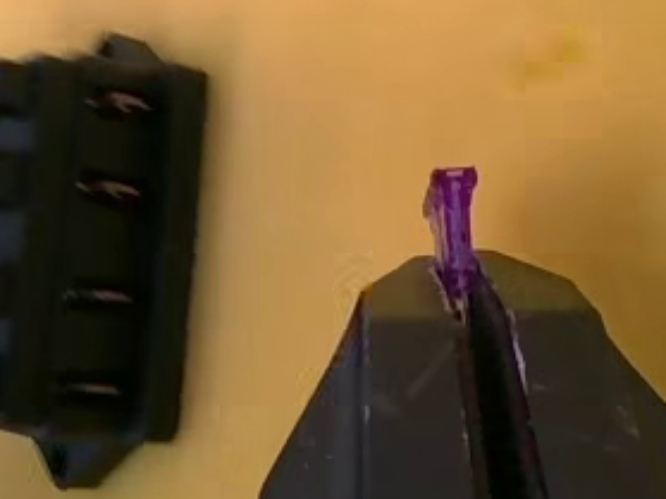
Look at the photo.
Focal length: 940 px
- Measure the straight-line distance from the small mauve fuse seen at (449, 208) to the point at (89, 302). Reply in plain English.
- The vector from the small mauve fuse seen at (449, 208) to the point at (89, 302) has a length of 7.4 centimeters.
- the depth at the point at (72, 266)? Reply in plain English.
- The point at (72, 266) lies at roughly 15.1 centimeters from the camera.
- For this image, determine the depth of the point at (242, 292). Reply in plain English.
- Looking through the camera, the point at (242, 292) is about 14.7 centimeters away.
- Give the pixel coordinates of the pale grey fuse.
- I don't see any pale grey fuse in this image.
